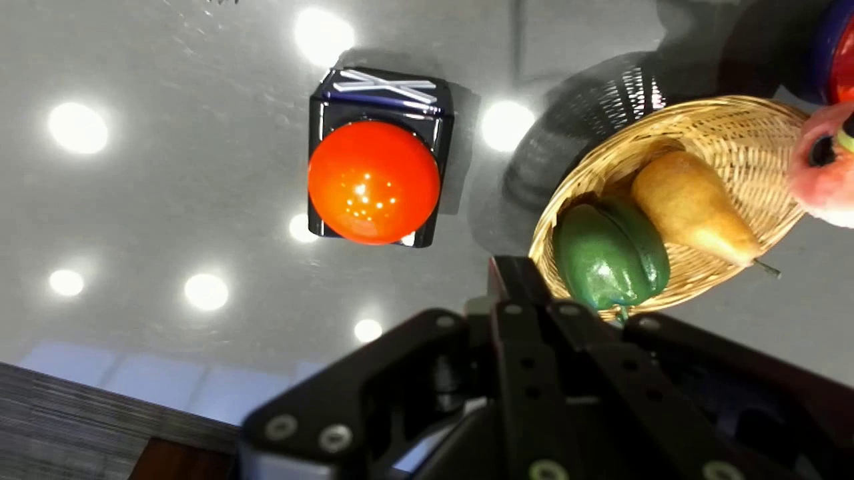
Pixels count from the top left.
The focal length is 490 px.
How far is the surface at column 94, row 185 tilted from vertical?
90 degrees.

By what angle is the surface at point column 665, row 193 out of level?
56 degrees.

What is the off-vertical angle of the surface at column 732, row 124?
37 degrees.

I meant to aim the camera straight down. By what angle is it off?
33 degrees.

